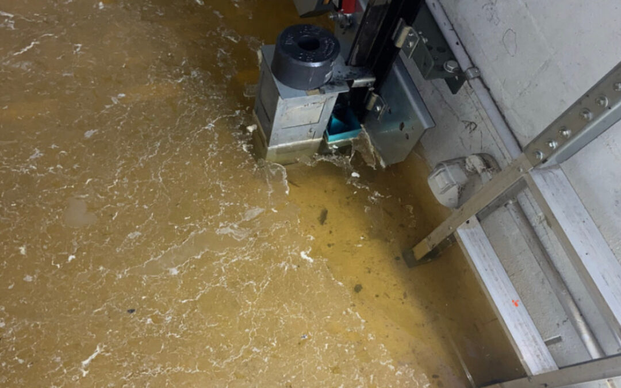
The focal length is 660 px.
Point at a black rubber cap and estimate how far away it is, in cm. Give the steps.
Location: (305, 56)
Edge pixels: (280, 80), (329, 31)
Apparent size = sqrt((329 - 280)**2 + (80 - 31)**2) = 69 px
Physical size ~ 14.5 cm
Depth = focal length * physical size / apparent size = 660 * 14.5 / 69 = 138.7 cm
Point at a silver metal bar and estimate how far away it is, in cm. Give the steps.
Location: (505, 299)
Edge pixels: (464, 222), (543, 372)
Apparent size = sqrt((543 - 464)**2 + (372 - 222)**2) = 170 px
Physical size ~ 33.8 cm
Depth = focal length * physical size / apparent size = 660 * 33.8 / 170 = 131.2 cm
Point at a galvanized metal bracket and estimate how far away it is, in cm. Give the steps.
Location: (405, 38)
Edge pixels: (398, 19), (411, 57)
Apparent size = sqrt((411 - 398)**2 + (57 - 19)**2) = 40 px
Physical size ~ 8.6 cm
Depth = focal length * physical size / apparent size = 660 * 8.6 / 40 = 141.9 cm
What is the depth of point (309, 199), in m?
1.562
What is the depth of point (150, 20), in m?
1.738
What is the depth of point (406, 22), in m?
1.444
